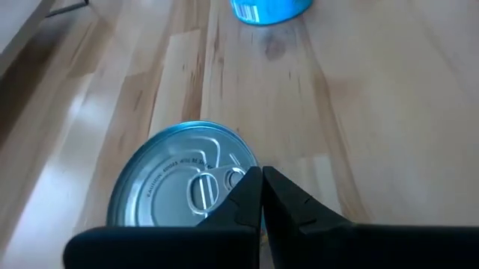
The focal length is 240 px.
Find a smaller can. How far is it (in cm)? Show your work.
Pixel: (260, 12)
Opposite edges: (233, 12), (301, 12)
Apparent size = 301 - 233 = 68 px
Physical size: about 6.5 cm
Depth = focal length * physical size / apparent size = 240 * 6.5 / 68 = 22.9 cm
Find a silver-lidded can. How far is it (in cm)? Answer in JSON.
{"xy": [183, 171], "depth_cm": 13.7}
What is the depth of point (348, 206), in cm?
13.2
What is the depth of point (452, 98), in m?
0.15
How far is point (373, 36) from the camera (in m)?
0.19
